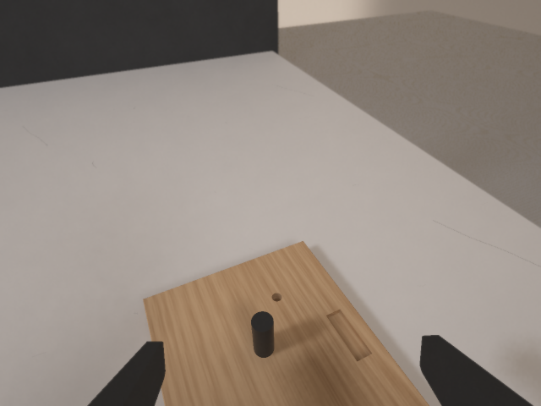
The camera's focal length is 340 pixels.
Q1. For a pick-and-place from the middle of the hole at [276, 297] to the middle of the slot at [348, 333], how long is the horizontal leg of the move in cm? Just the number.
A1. 4.3

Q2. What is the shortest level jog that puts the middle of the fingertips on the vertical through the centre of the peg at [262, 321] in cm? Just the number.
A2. 2.9

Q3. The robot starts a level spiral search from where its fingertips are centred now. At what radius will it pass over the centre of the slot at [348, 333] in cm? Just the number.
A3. 4.5

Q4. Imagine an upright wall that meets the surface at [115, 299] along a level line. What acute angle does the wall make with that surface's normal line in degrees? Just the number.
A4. 0

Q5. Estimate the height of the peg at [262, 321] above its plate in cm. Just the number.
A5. 2.4

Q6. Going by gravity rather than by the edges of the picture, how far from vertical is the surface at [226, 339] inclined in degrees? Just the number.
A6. 90

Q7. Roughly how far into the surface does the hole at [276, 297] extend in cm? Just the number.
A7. 0.5

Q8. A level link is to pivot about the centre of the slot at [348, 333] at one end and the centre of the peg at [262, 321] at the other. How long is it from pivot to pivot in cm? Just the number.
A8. 4.4

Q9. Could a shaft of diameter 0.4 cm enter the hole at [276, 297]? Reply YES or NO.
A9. YES

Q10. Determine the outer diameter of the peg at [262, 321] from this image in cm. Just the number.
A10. 1.0

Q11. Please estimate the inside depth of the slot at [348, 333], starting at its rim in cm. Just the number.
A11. 0.3

